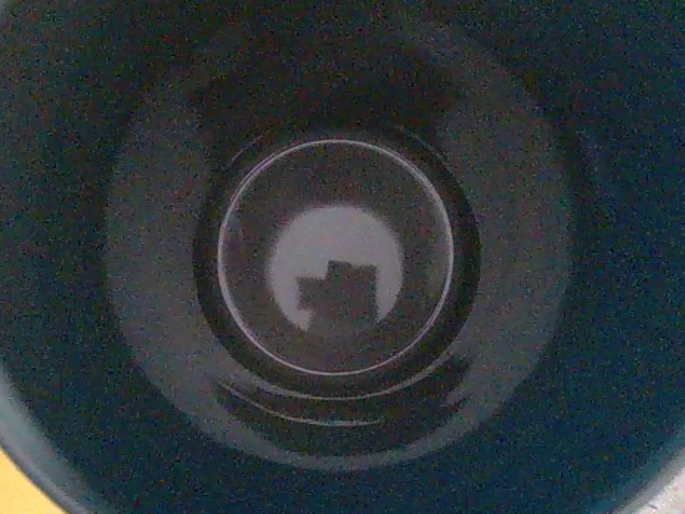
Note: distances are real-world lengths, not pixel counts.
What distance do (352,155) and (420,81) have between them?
0.119ft

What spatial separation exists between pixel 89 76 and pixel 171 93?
20 millimetres

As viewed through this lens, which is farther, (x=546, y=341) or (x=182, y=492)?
(x=546, y=341)

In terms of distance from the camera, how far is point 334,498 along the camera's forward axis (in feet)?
0.225

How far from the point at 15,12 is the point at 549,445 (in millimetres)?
70

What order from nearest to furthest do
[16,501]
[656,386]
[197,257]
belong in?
[656,386], [197,257], [16,501]

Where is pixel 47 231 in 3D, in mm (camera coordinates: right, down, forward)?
(-35, -3, 66)

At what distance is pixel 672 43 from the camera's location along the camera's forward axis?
0.062 metres

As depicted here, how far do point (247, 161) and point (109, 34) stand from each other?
67 millimetres

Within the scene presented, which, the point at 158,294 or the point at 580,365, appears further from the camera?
the point at 158,294

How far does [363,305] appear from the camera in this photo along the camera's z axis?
0.463 feet

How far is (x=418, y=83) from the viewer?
108 mm

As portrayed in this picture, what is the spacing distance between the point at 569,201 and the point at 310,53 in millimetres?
50

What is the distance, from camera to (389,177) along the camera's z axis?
140 mm

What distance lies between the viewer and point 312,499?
0.068 m

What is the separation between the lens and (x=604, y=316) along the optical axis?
0.072 m

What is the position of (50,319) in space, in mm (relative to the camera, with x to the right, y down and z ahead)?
(-32, 7, 61)

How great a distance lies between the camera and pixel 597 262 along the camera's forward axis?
7.9 cm

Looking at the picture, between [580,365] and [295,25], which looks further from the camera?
[295,25]

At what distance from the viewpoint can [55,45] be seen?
62mm

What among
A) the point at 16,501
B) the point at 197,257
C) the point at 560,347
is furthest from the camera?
the point at 16,501

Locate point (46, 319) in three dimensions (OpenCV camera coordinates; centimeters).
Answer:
(-3.2, 0.7, 6.0)
